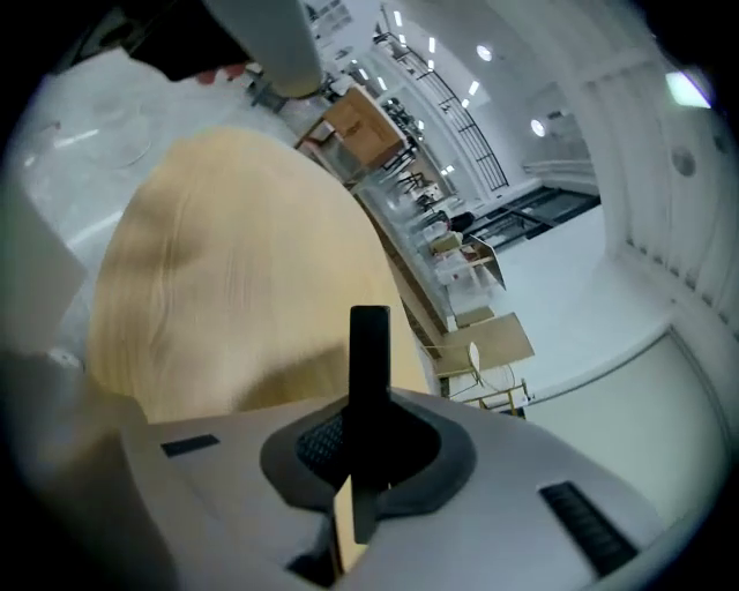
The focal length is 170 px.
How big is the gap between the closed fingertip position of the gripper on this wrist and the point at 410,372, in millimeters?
284

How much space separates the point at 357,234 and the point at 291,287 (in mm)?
260

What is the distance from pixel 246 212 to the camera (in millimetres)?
179

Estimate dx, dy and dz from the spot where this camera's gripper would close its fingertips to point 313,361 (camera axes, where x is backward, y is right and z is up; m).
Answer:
(-0.077, -0.060, -0.019)

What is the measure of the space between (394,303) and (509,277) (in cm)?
267.1

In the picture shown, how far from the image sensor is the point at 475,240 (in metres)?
2.378

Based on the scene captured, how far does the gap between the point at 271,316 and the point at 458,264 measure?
237.4 cm

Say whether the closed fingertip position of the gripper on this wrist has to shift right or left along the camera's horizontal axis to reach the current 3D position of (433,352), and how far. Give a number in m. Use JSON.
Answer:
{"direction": "right", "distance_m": 0.672}

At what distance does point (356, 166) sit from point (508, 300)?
233.8cm

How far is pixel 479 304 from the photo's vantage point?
2169 millimetres

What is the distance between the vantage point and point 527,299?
1741 millimetres

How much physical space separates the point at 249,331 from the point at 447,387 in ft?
6.438

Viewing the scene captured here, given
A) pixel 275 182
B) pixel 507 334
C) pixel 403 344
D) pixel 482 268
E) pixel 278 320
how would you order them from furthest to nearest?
pixel 482 268
pixel 507 334
pixel 403 344
pixel 275 182
pixel 278 320

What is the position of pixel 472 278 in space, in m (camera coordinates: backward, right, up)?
(-2.134, 1.339, 0.260)

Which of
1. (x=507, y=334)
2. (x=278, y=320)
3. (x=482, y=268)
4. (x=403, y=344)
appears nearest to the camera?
(x=278, y=320)

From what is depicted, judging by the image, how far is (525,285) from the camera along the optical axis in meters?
1.886

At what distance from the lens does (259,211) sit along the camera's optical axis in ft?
0.645

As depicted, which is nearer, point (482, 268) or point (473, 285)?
point (473, 285)

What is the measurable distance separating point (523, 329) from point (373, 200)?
2.130m

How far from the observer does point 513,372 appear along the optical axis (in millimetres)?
1292

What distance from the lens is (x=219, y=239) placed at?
0.142 meters

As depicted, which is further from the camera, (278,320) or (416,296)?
(416,296)

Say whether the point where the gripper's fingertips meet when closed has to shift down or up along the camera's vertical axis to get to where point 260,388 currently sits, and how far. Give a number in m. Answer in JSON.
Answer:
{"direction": "down", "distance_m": 0.027}

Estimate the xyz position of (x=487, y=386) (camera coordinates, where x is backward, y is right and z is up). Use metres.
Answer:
(-1.357, 1.081, -0.828)

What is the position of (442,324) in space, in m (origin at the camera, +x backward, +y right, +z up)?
(-2.016, 0.851, -0.326)

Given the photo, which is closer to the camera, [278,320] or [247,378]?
[247,378]

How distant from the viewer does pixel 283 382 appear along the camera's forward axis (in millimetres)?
146
